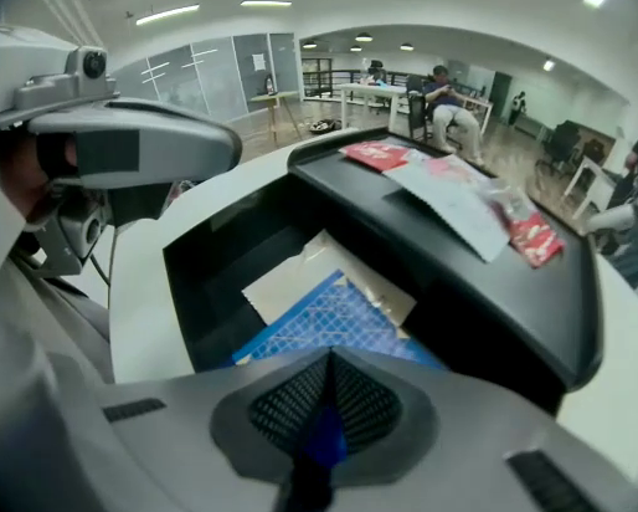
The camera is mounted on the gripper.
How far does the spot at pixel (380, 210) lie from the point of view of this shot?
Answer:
approximately 10.6 cm
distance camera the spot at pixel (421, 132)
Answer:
approximately 195.6 cm
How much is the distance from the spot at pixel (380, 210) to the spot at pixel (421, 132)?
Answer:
approximately 275.2 cm
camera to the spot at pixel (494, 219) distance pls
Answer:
approximately 8.6 cm
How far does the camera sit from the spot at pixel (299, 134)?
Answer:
approximately 258.4 cm
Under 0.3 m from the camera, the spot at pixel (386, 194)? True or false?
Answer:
true
